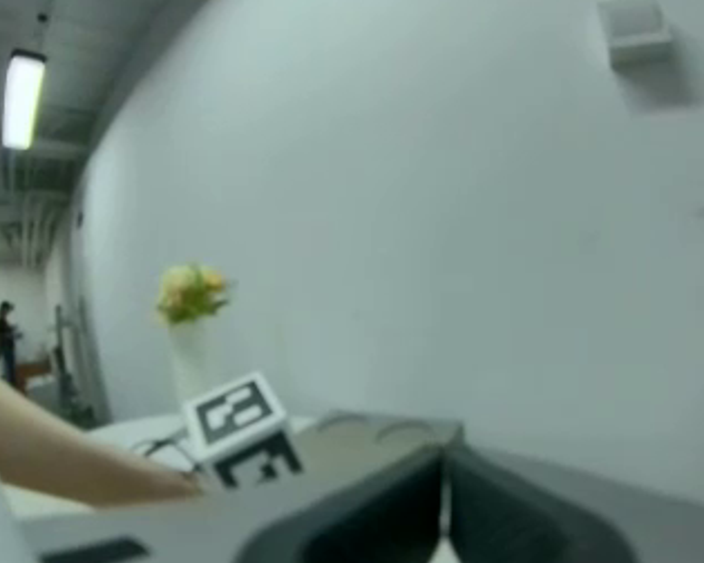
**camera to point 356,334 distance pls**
~24.9in

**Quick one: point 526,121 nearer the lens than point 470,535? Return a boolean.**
False

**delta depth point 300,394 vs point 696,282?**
~19.2in

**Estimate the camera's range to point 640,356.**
~12.6in

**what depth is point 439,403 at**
~20.6in

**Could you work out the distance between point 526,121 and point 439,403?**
~18.2in

